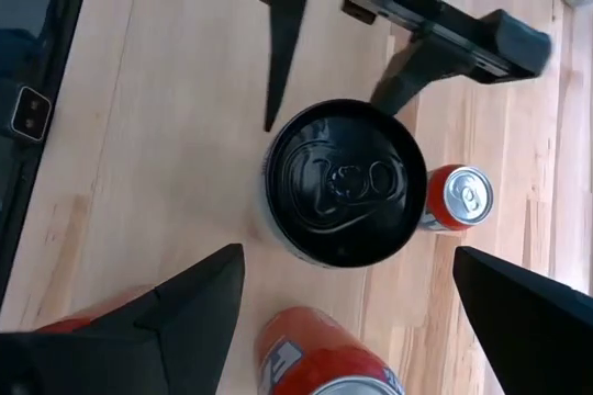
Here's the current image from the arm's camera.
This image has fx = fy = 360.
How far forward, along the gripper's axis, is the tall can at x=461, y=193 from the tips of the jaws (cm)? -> 21.5 cm
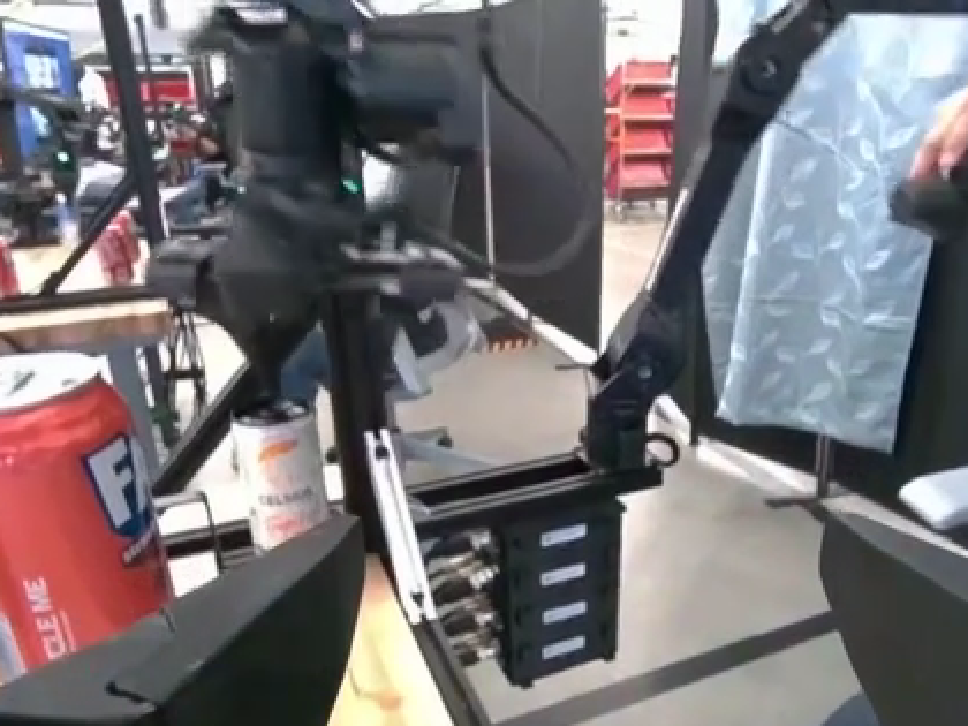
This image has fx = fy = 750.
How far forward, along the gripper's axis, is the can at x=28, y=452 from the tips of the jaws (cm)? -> 12.0 cm
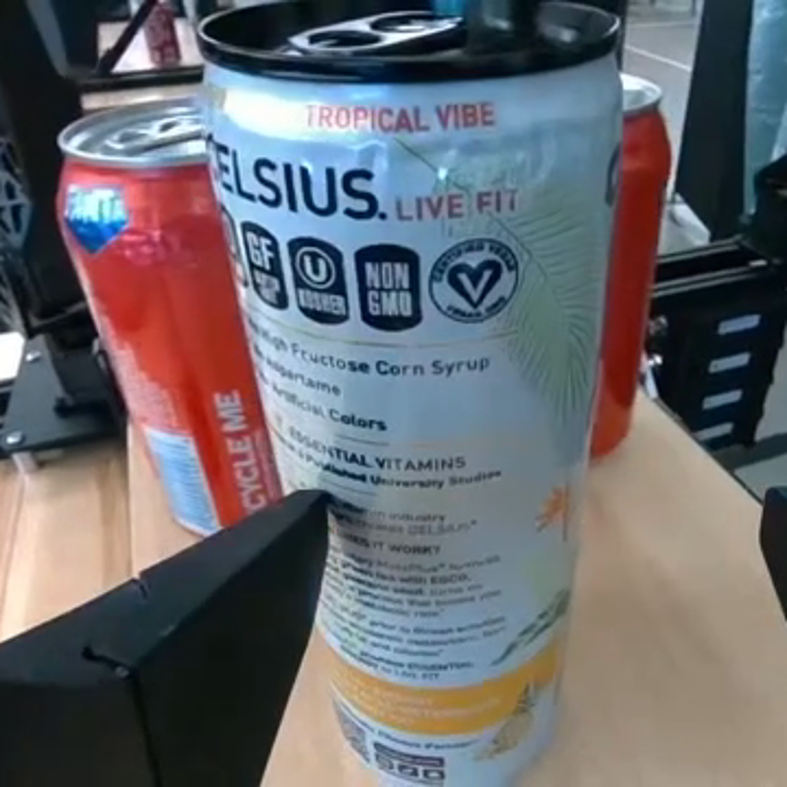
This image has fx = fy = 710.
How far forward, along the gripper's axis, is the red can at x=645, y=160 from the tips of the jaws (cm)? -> 11.1 cm
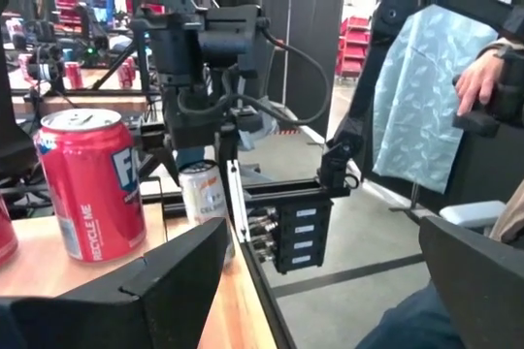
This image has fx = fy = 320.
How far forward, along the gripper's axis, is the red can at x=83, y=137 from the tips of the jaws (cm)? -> 12.6 cm
